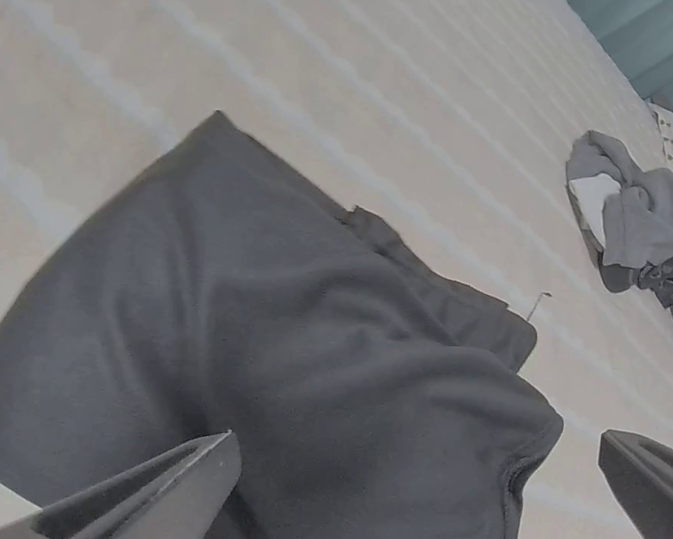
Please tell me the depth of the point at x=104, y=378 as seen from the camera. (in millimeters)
156
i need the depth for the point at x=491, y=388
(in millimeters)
247
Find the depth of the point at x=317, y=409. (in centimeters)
19.7
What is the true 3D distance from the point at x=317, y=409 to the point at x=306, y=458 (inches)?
1.0
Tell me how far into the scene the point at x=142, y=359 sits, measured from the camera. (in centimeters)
16.7
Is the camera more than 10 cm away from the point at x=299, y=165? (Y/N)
Y
